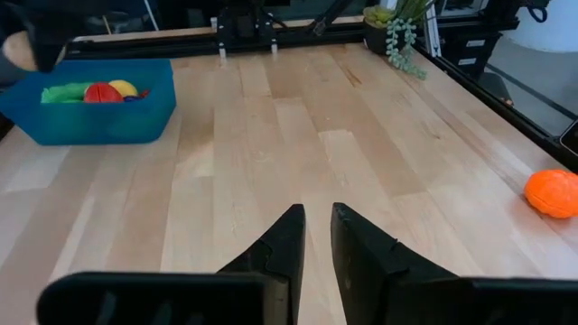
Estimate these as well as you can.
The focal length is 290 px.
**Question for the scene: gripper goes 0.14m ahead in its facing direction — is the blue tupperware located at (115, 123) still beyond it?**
yes

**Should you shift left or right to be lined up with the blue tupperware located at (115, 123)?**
left

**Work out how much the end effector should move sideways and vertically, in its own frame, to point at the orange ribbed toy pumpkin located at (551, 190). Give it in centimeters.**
24.4cm right / 6.4cm down

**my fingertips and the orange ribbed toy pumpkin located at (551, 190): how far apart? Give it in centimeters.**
30.1cm

